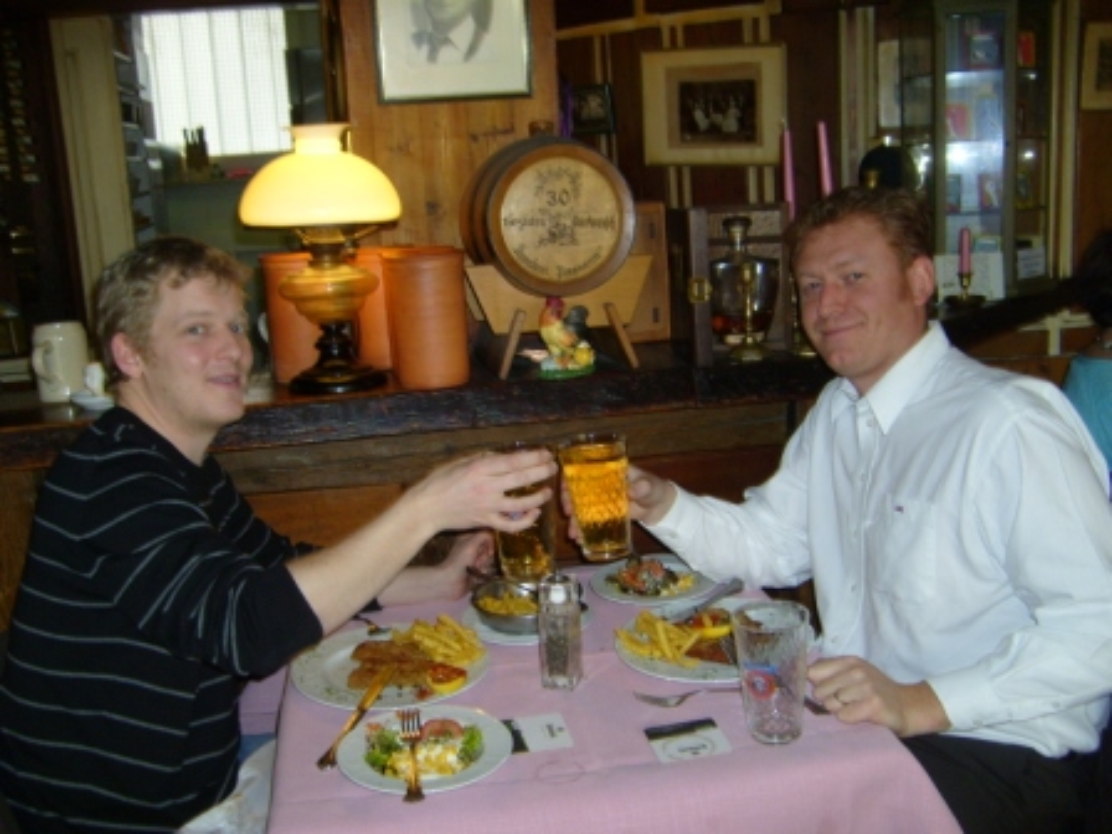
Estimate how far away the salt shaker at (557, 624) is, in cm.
146.0
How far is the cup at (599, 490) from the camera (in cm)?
140.0
